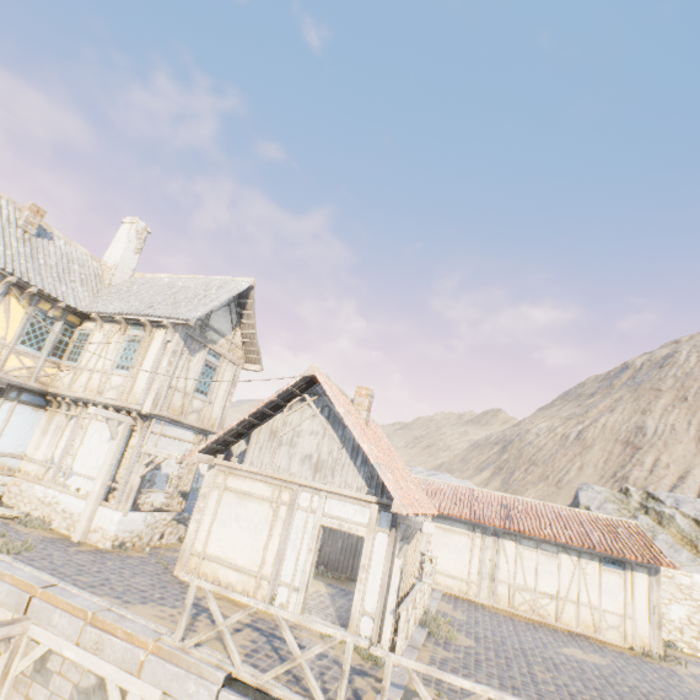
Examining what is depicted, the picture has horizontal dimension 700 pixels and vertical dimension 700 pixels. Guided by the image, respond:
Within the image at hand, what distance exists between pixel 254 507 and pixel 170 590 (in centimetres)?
260

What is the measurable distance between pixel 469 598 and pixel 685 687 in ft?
21.9

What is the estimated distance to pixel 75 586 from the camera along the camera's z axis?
8.19 meters

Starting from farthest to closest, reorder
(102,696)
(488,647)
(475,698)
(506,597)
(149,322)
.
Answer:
(506,597)
(149,322)
(488,647)
(102,696)
(475,698)

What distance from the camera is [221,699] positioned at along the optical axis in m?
5.76

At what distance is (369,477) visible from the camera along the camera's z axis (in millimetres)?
9814

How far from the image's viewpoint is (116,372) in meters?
13.1

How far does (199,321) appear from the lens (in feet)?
46.5

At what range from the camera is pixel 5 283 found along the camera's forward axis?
11.9 meters

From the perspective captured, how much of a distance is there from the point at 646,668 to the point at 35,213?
25299mm

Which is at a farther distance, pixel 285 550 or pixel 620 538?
pixel 620 538

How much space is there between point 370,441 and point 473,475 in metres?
62.8

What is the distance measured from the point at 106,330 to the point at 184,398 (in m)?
3.83

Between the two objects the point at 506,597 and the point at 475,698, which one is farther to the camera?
the point at 506,597

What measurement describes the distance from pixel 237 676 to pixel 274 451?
5300 millimetres

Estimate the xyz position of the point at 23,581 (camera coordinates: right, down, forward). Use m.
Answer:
(-6.39, 4.55, 7.53)

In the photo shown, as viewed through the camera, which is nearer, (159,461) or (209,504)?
(209,504)

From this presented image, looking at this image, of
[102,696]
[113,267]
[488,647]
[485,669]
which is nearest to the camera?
[102,696]

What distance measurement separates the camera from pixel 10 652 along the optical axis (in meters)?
6.79

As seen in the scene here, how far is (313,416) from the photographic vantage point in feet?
35.7

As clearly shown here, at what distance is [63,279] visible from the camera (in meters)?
14.1

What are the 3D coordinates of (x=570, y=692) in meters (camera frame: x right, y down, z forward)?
(5.00, 7.80, 8.99)

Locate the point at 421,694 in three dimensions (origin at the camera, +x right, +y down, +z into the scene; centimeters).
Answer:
(97, 470, 533)
